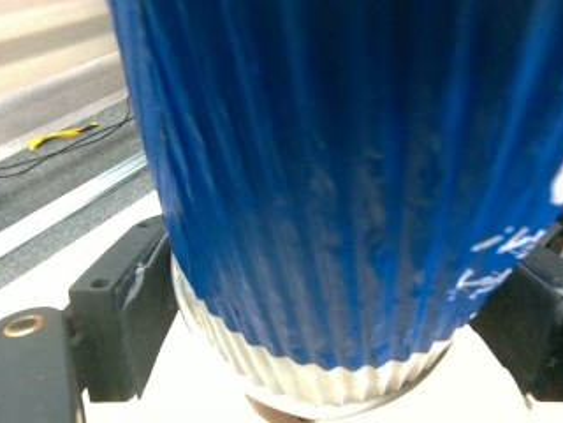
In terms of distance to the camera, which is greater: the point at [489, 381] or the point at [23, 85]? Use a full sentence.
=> Comparing the point at [23, 85] and the point at [489, 381], the more distant object is the point at [23, 85].
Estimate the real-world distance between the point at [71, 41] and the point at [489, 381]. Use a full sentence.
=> The segment joining the point at [71, 41] and the point at [489, 381] has a length of 181 cm.
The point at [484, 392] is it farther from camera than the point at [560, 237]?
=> yep
